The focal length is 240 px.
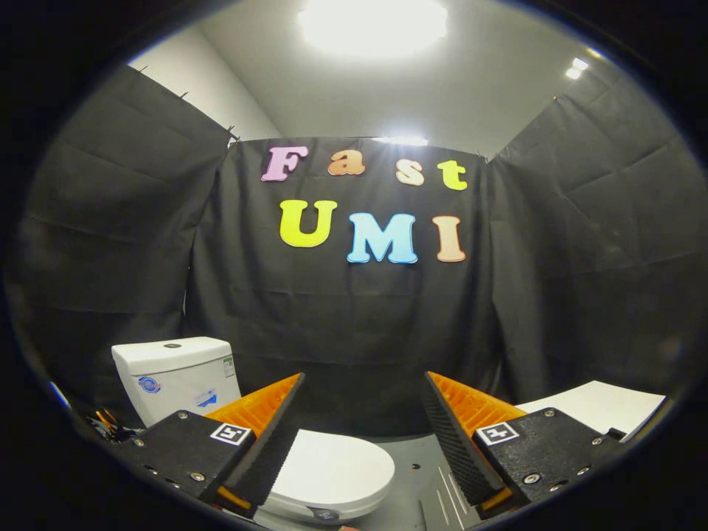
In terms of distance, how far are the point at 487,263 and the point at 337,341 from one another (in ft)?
3.176

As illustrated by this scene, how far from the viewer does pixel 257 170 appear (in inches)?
55.77

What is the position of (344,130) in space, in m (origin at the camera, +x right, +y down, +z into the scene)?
(-0.175, -2.228, 2.885)

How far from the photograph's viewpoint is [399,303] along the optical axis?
3.986 feet

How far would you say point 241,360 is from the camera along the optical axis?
1170 mm

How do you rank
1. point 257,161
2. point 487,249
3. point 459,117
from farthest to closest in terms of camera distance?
1. point 459,117
2. point 257,161
3. point 487,249

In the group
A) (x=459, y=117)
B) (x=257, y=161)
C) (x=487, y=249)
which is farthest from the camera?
(x=459, y=117)

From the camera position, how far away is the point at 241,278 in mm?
1266

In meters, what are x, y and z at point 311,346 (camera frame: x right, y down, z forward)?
(-0.233, 0.496, 1.189)

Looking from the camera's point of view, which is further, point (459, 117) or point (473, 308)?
point (459, 117)

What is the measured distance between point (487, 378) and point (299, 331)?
3.581 ft

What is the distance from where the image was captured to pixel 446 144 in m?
2.774

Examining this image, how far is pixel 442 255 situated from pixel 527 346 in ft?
2.414

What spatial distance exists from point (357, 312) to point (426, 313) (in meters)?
0.368

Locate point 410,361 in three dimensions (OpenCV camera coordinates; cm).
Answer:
(29.2, 58.3, 114.4)

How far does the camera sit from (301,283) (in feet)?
4.156

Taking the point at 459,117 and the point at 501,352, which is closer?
the point at 501,352

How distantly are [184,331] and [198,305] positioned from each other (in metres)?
0.233

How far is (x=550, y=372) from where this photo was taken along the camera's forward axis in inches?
25.32

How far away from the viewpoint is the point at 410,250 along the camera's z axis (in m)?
1.282

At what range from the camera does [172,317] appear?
103.9 centimetres

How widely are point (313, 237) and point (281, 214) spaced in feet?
0.924

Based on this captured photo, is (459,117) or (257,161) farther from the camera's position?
(459,117)
